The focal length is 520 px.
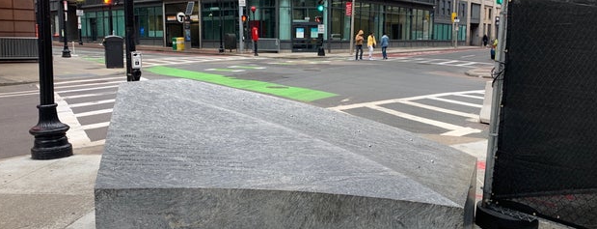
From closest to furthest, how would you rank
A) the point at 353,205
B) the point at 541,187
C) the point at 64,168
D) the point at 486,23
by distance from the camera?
the point at 353,205
the point at 541,187
the point at 64,168
the point at 486,23

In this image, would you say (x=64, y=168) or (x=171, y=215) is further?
(x=64, y=168)

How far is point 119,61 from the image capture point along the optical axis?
938 inches

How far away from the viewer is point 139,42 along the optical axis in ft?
180

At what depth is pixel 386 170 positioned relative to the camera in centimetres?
371

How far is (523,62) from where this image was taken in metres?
4.08

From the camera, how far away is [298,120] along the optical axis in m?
4.98

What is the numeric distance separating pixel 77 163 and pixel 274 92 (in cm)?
918

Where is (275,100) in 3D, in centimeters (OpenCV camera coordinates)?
(-26, -16, 589)

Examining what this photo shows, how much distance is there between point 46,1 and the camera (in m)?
7.00

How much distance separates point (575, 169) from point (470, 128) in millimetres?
6406

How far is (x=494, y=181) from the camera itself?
4382mm

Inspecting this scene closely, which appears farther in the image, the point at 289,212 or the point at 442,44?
the point at 442,44

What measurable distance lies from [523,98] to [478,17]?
74.4 meters

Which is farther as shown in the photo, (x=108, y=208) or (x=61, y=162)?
(x=61, y=162)

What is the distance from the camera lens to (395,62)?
31.6 meters

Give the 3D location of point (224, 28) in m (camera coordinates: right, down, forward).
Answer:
(-6.61, -7.64, 46.60)

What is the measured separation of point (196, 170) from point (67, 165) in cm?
366

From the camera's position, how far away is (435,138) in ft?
29.1

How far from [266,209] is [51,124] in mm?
4798

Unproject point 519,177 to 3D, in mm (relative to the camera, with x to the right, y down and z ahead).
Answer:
(1793, 509, 4269)

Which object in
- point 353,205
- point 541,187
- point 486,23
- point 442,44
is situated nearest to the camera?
point 353,205

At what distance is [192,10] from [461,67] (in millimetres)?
27391
